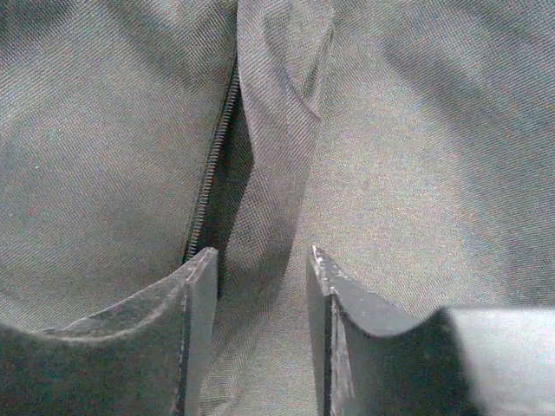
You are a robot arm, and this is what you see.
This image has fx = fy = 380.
| camera-to-spot at pixel (297, 363) distance | 200 mm |
| the spot at pixel (231, 78) z distance from camera | 163 mm |
| more distant: the spot at pixel (24, 113) or the spot at pixel (82, 299) | the spot at pixel (82, 299) |
| the spot at pixel (434, 205) camera range | 178 mm |
| straight-line distance the spot at pixel (434, 205) to the spot at pixel (82, 299) | 175 mm |
| dist the spot at pixel (427, 278) to the spot at pixel (297, 363) | 81 mm |
| the spot at pixel (427, 278) z distance from camera | 188 mm |
